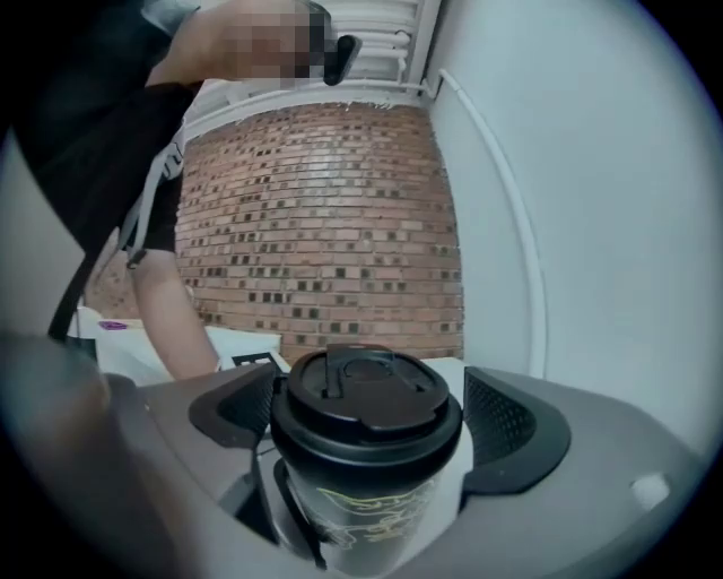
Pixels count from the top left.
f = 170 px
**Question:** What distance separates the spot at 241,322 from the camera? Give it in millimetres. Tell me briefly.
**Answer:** Looks like 705 millimeters.

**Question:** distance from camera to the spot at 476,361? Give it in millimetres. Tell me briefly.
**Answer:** Depth: 607 millimeters.

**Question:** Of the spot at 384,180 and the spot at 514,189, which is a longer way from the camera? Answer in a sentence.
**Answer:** The spot at 384,180 sits farther back.

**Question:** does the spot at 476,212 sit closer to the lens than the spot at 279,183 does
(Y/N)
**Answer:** Y

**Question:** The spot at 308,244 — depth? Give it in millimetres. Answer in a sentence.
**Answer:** Its depth is about 751 millimeters.

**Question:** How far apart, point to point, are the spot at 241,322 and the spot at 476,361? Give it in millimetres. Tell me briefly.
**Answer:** ~1073 millimeters

